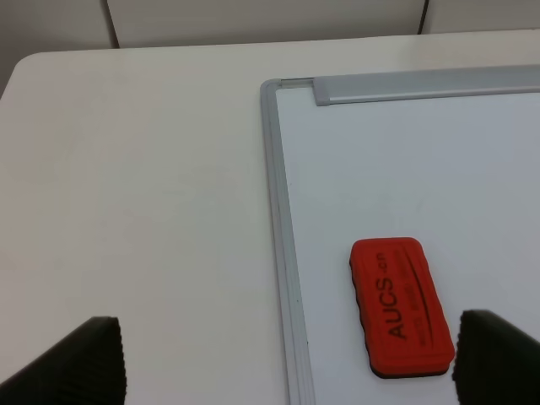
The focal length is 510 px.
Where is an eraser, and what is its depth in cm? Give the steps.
Location: (409, 343)
Edge pixels: (387, 239), (415, 375)
Size in pixels = √((415 − 387)² + (375 − 239)²) = 139 px
Real size ≈ 10.3 cm
Distance from the camera = focal length × real size ÷ size in pixels = 510 × 10.3 ÷ 139 = 37.8 cm
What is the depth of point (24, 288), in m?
0.409
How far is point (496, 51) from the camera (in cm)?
60.4
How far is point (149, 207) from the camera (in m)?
0.460
